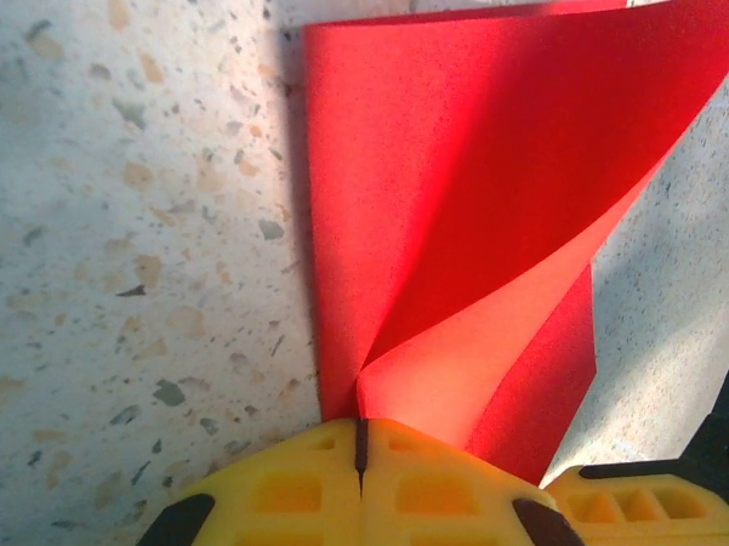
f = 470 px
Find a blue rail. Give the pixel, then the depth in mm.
The camera can't see the blue rail from here.
